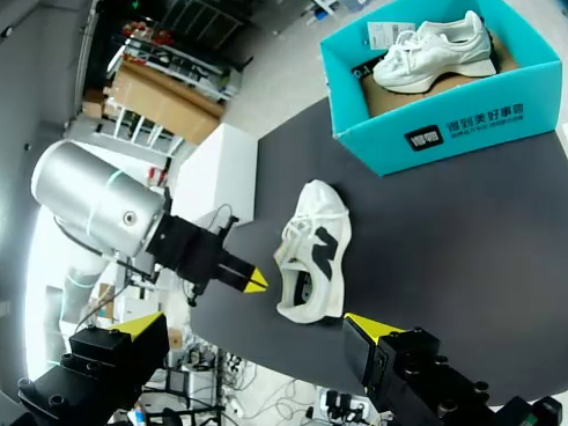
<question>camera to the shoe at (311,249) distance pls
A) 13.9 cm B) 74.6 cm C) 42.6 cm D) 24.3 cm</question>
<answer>C</answer>
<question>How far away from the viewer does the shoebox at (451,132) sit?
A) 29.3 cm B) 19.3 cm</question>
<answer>A</answer>
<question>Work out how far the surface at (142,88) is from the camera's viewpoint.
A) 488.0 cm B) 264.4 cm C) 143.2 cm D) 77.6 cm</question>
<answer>B</answer>
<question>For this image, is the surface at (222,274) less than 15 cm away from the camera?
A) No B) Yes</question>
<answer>A</answer>
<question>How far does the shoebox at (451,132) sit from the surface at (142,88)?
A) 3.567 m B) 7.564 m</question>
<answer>A</answer>
